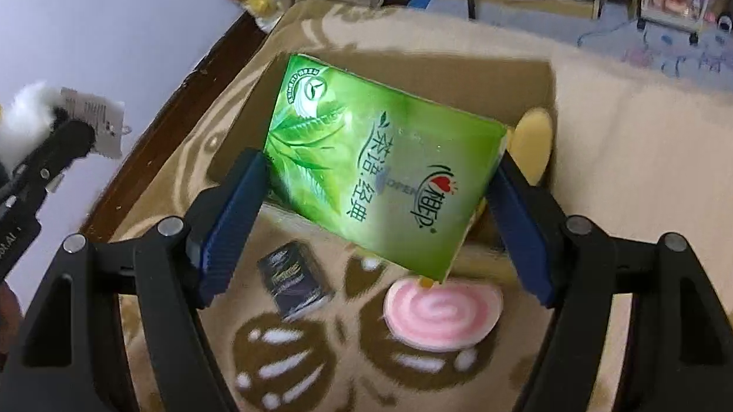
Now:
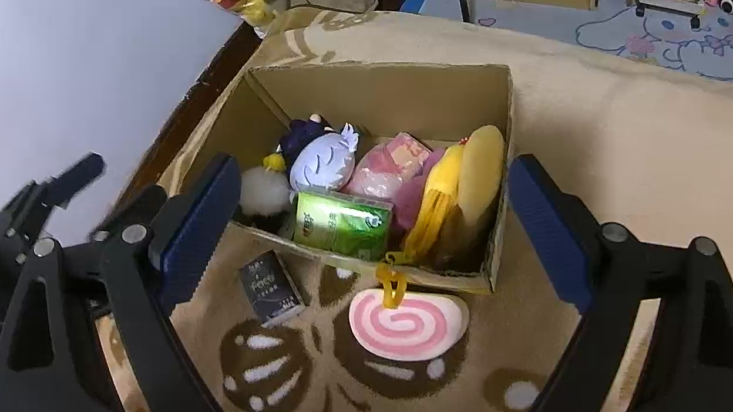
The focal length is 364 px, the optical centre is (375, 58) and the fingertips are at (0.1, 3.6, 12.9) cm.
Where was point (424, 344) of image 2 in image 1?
[462, 332]
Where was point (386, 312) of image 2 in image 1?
[425, 300]
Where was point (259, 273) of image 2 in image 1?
[281, 265]
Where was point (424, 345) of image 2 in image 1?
[462, 333]
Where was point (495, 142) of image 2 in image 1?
[546, 127]
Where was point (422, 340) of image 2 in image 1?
[461, 328]
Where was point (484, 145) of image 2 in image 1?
[536, 129]
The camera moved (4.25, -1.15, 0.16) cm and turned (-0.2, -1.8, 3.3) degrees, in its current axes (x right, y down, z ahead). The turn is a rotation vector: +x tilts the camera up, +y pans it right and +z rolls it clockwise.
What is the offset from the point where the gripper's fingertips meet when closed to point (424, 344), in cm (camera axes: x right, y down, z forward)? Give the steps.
In image 1: (462, 332)
Lens distortion: too large to triangulate
Estimated depth ≈ 18.0 cm
Right of the camera ≈ 3.2 cm
Down from the camera ≈ 18.5 cm
Offset = (right, down, depth) - fingertips = (3.2, 18.5, 18.0) - (0.1, 3.6, 12.9) = (3.1, 14.9, 5.1) cm
Would the fingertips close on that exact spot? no
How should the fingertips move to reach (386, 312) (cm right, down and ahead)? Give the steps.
In image 1: (425, 300)
Lens distortion: too large to triangulate
Estimated depth ≈ 20.3 cm
Right of the camera ≈ 0.8 cm
Down from the camera ≈ 17.3 cm
Offset = (right, down, depth) - fingertips = (0.8, 17.3, 20.3) - (0.1, 3.6, 12.9) = (0.7, 13.7, 7.4) cm
Would the fingertips close on that exact spot? no
